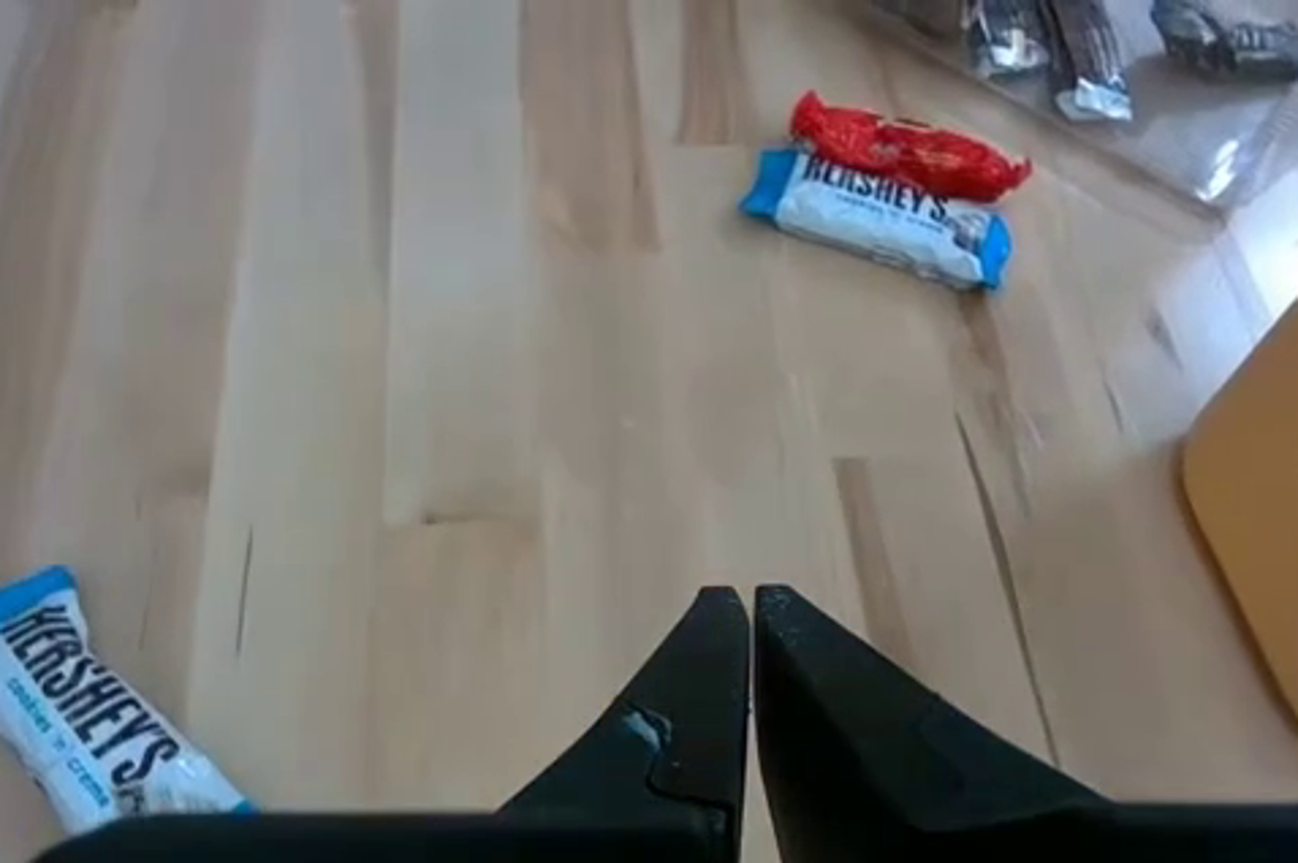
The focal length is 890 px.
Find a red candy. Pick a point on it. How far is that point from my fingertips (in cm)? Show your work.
Where the fingertips would meet: at (768, 634), depth ≈ 10.9 cm
Red candy: at (908, 150), depth ≈ 30.5 cm
Forward = object depth − fingertip depth = 30.5 − 10.9 = 19.6 cm
Right of the fingertips ≈ 6.7 cm
Down from the fingertips ≈ -13.3 cm
Distance = √(forward² + right² + down²) = √(19.6² + 6.7² + (-13.3)²) = 24.6 cm
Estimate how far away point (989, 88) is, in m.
0.351
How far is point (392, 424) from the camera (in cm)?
25.6
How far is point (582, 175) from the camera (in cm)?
30.6
